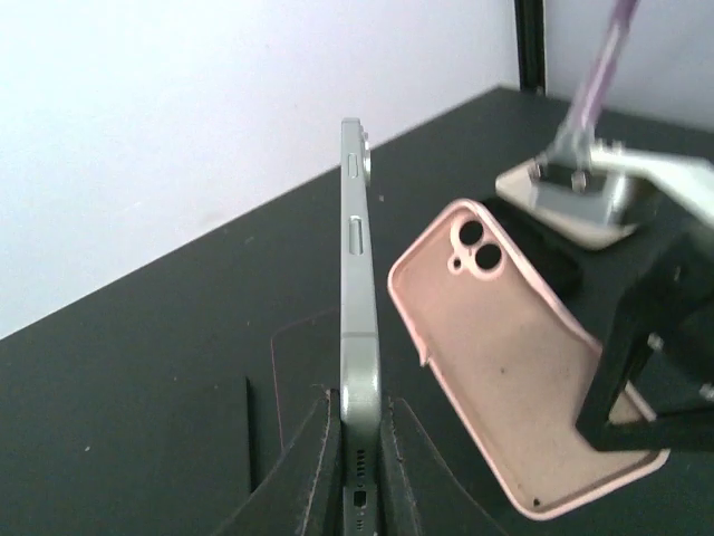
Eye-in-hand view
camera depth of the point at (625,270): 351 mm.
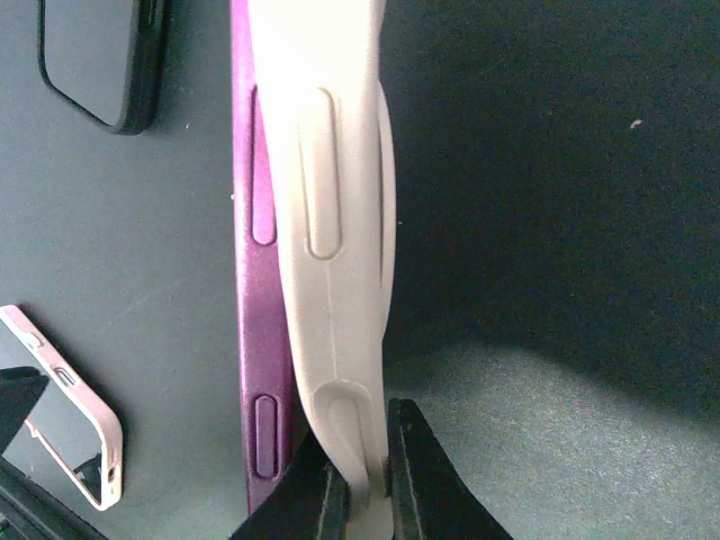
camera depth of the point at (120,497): 273 mm.
